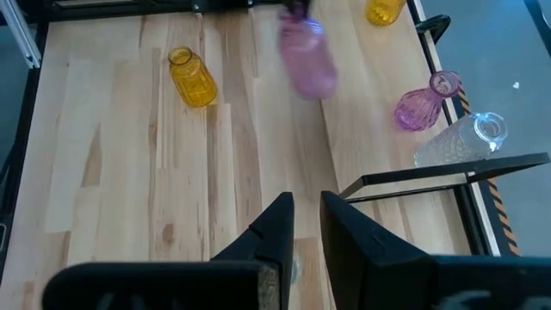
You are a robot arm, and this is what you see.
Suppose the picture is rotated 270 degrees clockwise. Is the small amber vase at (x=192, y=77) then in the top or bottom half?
Bottom
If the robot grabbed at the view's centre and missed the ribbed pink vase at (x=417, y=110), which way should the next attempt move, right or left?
Right
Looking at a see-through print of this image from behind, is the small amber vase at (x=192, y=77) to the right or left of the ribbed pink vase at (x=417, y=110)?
Right
